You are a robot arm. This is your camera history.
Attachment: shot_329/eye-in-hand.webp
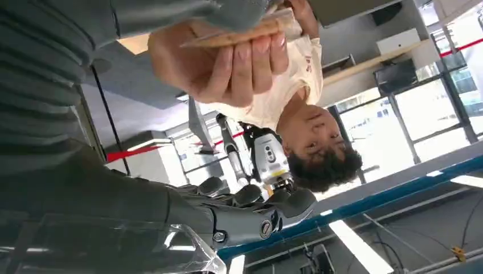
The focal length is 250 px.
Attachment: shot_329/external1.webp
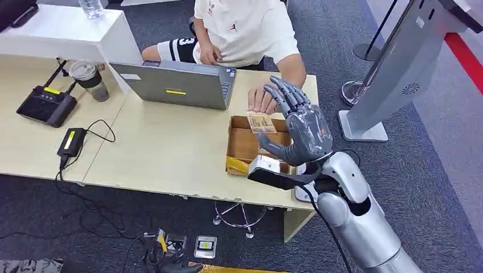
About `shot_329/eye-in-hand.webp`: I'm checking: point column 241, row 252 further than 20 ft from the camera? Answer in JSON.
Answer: {"answer": false}
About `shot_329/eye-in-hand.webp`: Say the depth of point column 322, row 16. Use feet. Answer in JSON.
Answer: {"answer_ft": 1.2}
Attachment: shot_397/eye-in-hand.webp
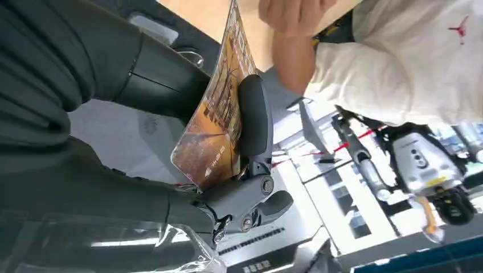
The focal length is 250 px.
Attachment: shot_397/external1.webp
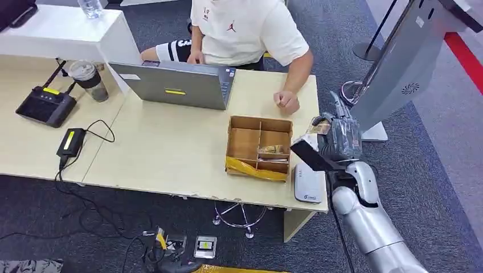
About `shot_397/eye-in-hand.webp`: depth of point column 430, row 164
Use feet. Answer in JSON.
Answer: {"answer_ft": 4.8}
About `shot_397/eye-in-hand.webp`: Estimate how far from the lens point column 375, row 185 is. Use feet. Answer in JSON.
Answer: {"answer_ft": 5.5}
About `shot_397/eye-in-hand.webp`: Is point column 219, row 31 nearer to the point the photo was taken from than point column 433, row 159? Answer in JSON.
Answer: {"answer": true}
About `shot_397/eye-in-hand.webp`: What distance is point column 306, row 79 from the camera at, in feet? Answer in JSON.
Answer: {"answer_ft": 1.9}
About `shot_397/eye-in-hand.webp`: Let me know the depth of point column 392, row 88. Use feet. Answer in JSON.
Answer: {"answer_ft": 1.9}
